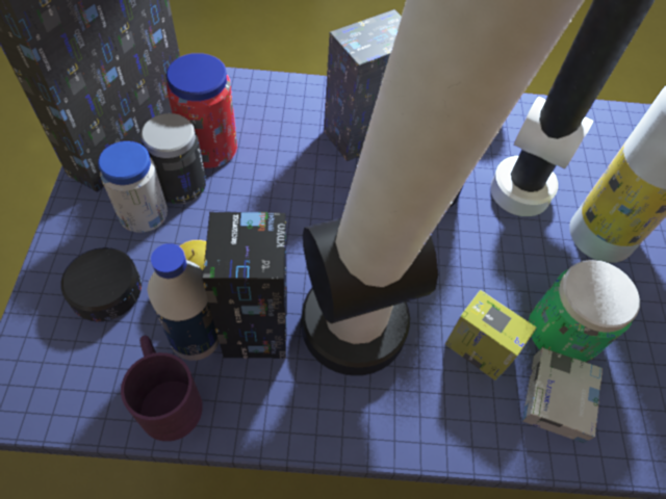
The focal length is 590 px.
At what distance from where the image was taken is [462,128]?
302 millimetres

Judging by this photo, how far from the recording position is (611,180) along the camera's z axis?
0.692 m

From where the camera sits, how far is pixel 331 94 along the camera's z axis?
0.788m

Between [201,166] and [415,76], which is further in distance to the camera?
[201,166]

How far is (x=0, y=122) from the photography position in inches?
64.61

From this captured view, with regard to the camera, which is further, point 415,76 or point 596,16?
point 596,16

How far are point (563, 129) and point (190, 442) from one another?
0.540 m

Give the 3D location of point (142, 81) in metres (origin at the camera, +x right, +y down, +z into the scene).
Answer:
(-0.246, -0.217, 0.758)

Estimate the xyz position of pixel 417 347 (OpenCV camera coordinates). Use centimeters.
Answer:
(10.0, 11.6, 69.4)

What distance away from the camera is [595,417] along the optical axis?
0.632 m

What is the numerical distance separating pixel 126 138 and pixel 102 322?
253 millimetres

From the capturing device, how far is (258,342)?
0.635 metres

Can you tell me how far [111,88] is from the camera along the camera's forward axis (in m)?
0.714

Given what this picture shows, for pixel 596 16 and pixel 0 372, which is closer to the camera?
pixel 596 16

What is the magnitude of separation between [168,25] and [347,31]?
23.1 centimetres

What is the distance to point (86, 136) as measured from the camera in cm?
71.4

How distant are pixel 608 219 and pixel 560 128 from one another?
0.133 metres

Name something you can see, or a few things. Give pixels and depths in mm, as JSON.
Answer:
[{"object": "box", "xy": [489, 335], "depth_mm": 622}, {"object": "mug", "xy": [161, 394], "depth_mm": 642}, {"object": "bottle", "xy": [181, 304], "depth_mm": 559}]
